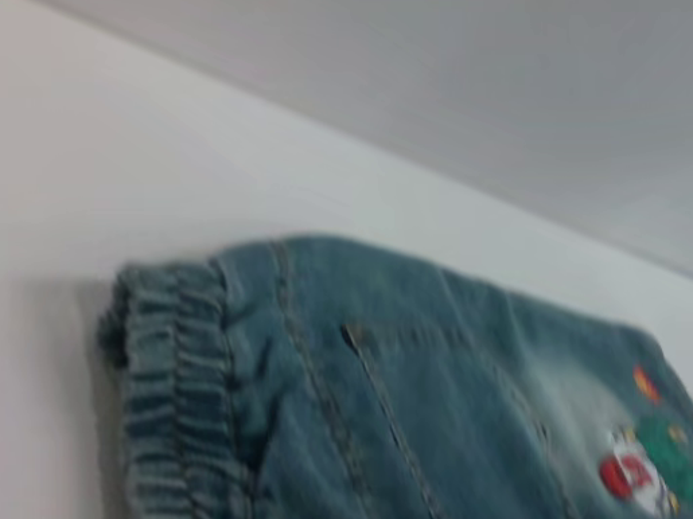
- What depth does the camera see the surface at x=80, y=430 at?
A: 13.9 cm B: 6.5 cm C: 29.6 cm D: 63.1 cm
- C: 29.6 cm
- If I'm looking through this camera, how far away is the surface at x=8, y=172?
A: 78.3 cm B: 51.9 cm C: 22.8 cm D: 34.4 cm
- D: 34.4 cm
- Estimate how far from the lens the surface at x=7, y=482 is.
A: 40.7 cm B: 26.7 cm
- B: 26.7 cm
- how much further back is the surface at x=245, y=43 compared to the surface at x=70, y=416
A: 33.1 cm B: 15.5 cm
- B: 15.5 cm
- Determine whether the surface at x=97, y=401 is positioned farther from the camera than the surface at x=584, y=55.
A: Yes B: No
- B: No
